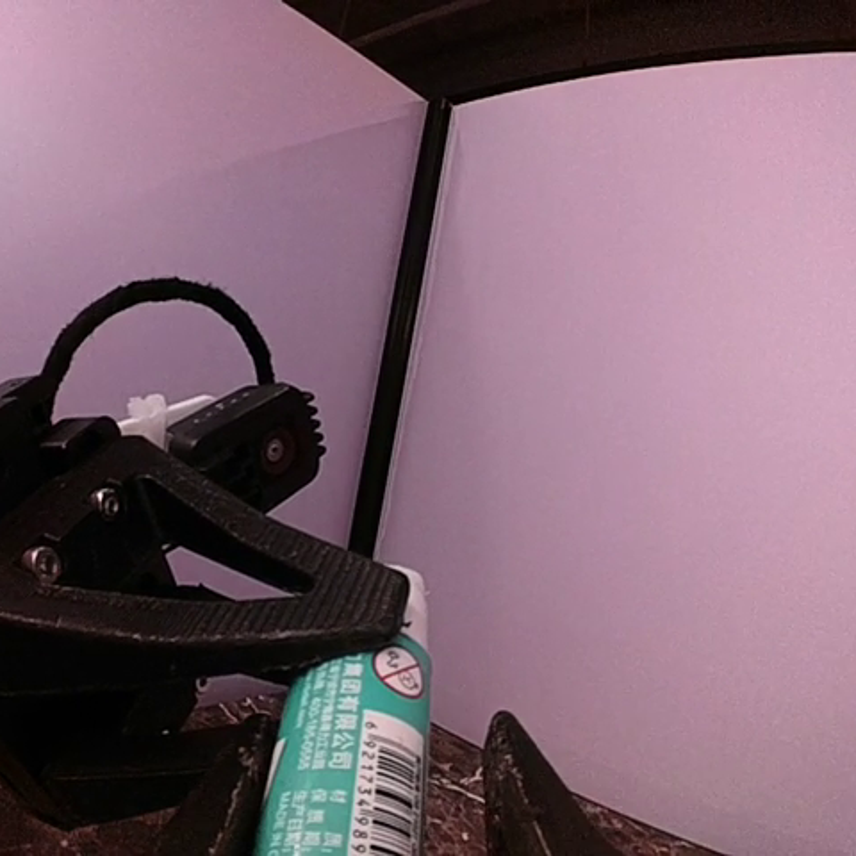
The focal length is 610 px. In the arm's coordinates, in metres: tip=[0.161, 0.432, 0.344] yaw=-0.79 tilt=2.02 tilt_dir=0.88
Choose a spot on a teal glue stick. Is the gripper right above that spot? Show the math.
Teal glue stick: pixel (352, 749)
Going straight down, the gripper lands at: (380, 739)
Error right in the picture ≈ -0.006 m
Error up in the picture ≈ -0.021 m
Picture right, in the arm's axes = (cos(yaw), sin(yaw)) = (cos(-0.79), sin(-0.79)) = (0.704, -0.710)
Picture up, in the arm's axes = (-sin(yaw), cos(yaw)) = (0.710, 0.704)
Move = error right * picture right + error up * picture up = -0.006 * (0.704, -0.710) + (-0.021) * (0.710, 0.704) = (-0.019, -0.011) m
Target = tip + move = (0.161, 0.432) + (-0.019, -0.011) = (0.142, 0.421) m
Distance to move = sqrt((-0.019)^2 + (-0.011)^2) = 0.022 m
Lined up (within 0.02 m)? 0.022 >= 0.02, so no
